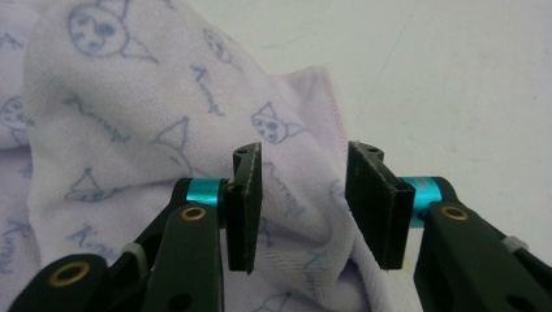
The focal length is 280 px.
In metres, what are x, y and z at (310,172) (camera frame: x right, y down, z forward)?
(0.015, 0.007, 0.125)

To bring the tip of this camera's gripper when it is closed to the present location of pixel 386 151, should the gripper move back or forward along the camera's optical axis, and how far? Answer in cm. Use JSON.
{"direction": "forward", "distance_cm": 5.2}

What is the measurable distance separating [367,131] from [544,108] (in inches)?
4.44

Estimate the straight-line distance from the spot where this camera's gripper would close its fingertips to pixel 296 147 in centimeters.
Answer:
1.8

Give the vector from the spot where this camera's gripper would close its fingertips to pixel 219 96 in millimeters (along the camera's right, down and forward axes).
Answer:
(-32, -31, 4)

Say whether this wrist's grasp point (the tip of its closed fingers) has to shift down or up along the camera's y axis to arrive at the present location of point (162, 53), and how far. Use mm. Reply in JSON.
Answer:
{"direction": "up", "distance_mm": 45}

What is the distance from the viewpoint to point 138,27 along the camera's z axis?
10.3 centimetres

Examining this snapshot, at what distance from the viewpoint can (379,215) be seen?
0.077 metres

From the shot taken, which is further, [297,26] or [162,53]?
[297,26]

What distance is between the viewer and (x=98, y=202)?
4.67 inches

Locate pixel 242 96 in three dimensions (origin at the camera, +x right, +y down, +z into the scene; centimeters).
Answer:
(-1.4, -2.6, 12.4)

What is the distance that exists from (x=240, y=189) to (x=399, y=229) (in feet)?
0.136

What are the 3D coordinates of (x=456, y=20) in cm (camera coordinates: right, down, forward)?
(15.1, -11.4, 23.5)

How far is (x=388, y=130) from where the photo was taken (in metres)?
0.173

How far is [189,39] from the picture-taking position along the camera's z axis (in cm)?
11.4

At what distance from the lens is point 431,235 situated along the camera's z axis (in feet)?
0.211

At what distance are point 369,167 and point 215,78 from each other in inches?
2.84

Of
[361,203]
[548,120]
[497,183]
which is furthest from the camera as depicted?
[548,120]

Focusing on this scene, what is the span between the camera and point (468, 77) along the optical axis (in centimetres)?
19.5

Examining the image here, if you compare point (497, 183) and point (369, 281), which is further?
point (497, 183)

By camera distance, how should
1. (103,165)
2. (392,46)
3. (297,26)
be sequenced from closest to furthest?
1. (103,165)
2. (392,46)
3. (297,26)

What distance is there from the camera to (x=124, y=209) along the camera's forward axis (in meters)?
0.119

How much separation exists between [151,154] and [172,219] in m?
0.053

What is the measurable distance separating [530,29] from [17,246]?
35.9cm

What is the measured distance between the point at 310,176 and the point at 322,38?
0.498 feet

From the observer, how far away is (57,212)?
0.115 metres

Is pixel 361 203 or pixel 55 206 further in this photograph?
pixel 55 206
